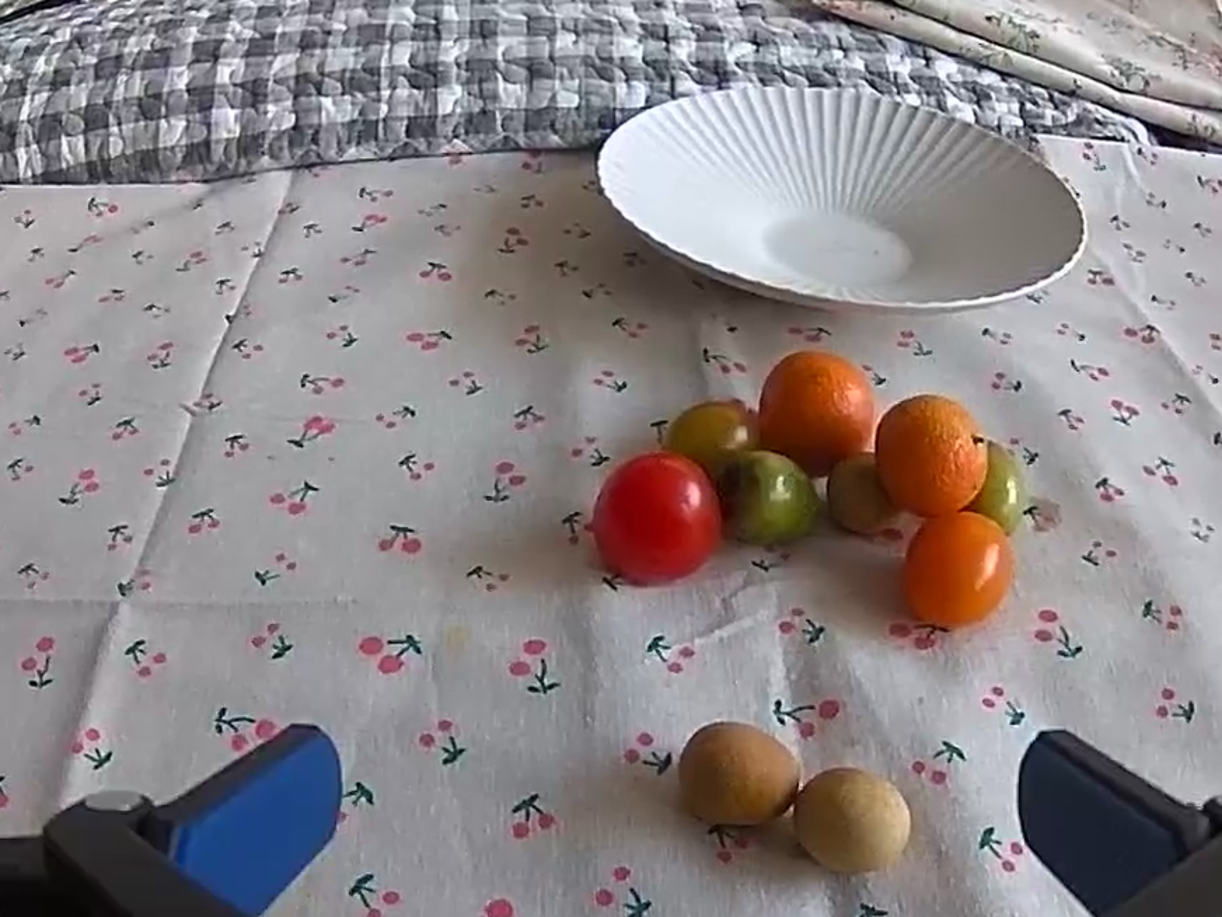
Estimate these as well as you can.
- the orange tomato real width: 3 centimetres.
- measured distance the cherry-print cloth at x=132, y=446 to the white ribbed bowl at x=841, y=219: 33 centimetres.
